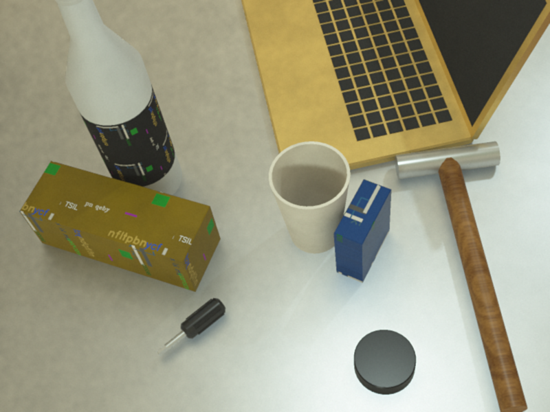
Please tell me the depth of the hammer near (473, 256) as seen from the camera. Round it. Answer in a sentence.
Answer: From where the picture was taken, the hammer near (473, 256) is about 79 centimetres away.
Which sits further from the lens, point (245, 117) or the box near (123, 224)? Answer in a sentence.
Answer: Between point (245, 117) and the box near (123, 224), the one that lies farther from the camera is point (245, 117).
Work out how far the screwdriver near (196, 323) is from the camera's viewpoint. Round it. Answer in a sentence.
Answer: From the viewpoint of this photo, the screwdriver near (196, 323) is 78 centimetres away.
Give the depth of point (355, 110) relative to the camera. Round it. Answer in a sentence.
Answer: The depth of point (355, 110) is 91 centimetres.
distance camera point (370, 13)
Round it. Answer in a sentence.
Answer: Seen from the camera, point (370, 13) lies at a depth of 99 centimetres.
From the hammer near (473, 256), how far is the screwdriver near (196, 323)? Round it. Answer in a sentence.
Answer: The distance from the hammer near (473, 256) to the screwdriver near (196, 323) is 28 centimetres.
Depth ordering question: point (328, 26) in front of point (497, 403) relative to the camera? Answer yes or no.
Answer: no
